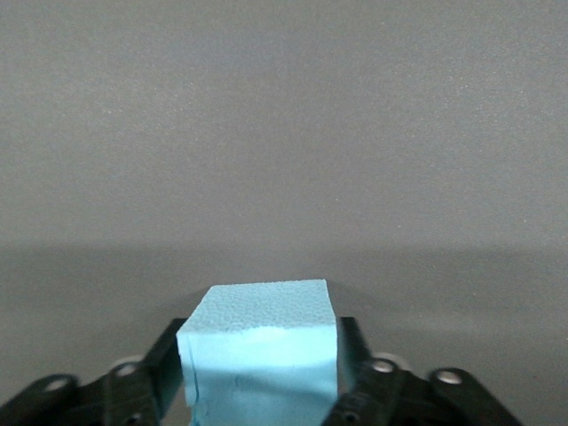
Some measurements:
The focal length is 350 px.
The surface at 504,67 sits 16.4 cm from the camera.
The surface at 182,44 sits 16.4 cm from the camera.
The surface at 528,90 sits 16.5 cm from the camera.
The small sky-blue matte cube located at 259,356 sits 12.9 cm from the camera.
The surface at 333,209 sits 16.9 cm from the camera.
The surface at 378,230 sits 17.0 cm from the camera.
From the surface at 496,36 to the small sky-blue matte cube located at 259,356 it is 18.0 cm.
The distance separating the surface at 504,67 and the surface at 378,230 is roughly 9.9 cm.
